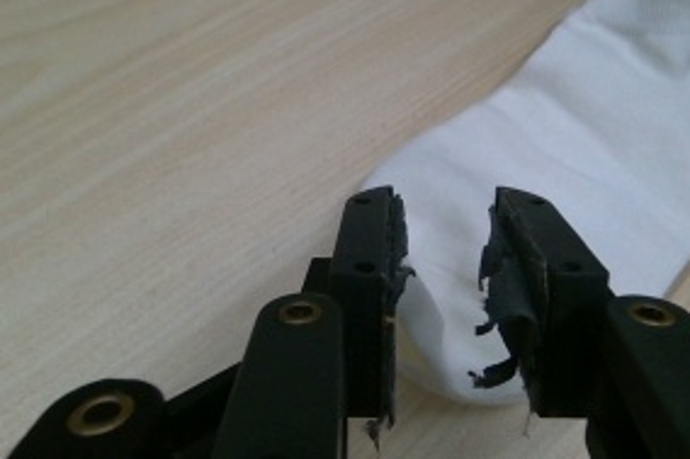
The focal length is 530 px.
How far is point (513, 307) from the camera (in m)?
0.08
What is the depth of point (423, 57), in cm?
19.4
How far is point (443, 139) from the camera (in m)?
0.17
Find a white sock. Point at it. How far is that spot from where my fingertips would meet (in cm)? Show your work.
Where the fingertips would meet: at (443, 241), depth ≈ 11.4 cm
White sock: at (642, 117), depth ≈ 18.9 cm
Ahead = object depth - fingertip depth = 18.9 - 11.4 = 7.5 cm
Right of the fingertips ≈ 7.8 cm
Down from the fingertips ≈ -4.0 cm
Straight-line distance = √(ahead² + right² + down²) = √(7.5² + 7.8² + (-4.0)²) = 11.5 cm
